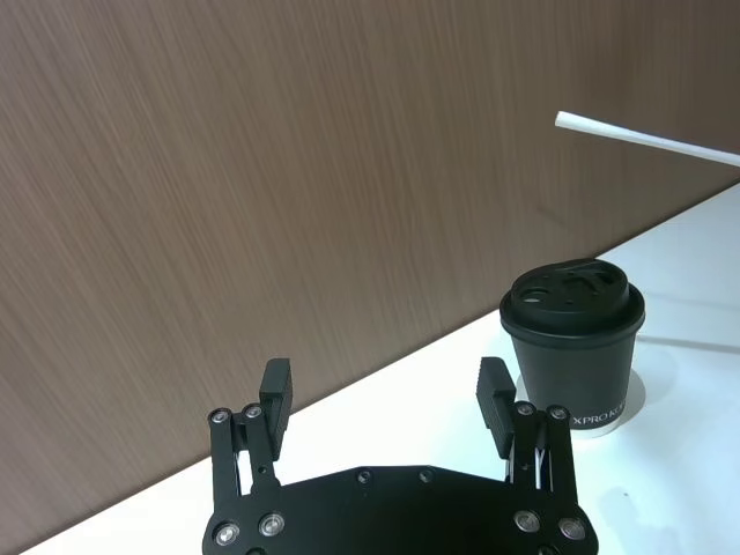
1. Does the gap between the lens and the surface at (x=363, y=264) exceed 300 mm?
Yep
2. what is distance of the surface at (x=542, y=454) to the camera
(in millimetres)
About 148 mm
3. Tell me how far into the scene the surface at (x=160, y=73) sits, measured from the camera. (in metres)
About 0.307 m
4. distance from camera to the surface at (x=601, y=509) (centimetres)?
About 26.9 cm
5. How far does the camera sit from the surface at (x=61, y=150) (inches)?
About 11.7 in
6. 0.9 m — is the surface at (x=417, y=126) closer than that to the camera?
Yep
